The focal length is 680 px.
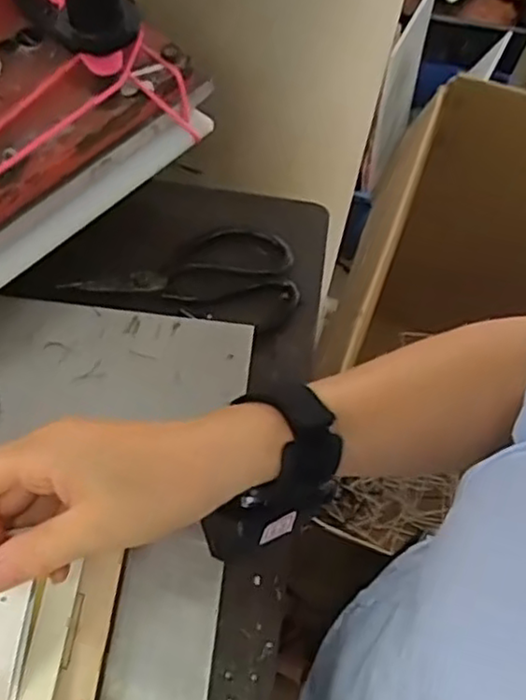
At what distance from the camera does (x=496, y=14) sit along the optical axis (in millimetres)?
2281

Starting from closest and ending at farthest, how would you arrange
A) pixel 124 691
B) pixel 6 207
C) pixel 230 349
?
pixel 124 691 < pixel 6 207 < pixel 230 349

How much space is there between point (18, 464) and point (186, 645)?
0.17m

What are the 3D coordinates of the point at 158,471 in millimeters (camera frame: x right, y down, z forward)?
(-49, 57, 305)

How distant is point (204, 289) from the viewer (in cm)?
54.0

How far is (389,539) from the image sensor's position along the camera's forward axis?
728mm

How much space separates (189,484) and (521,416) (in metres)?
0.18

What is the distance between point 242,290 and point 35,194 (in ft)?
0.58

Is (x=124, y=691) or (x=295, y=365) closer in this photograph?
(x=124, y=691)

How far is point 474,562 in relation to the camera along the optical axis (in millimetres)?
280

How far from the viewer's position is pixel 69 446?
295mm

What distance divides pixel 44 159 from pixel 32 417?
6.56 inches

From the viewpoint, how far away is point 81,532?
0.952 feet

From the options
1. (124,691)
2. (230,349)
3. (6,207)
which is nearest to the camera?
(124,691)

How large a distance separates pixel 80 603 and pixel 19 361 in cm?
18.1

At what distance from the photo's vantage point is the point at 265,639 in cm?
41.0

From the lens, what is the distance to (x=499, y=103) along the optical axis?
115.8 cm

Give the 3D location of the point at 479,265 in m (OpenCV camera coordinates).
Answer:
(0.421, -0.159, 1.415)

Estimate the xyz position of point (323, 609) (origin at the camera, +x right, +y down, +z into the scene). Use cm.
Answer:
(8.9, 39.9, 101.2)

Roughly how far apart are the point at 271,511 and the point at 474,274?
118.5cm

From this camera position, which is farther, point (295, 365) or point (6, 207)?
point (295, 365)

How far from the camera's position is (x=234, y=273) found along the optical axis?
551 mm
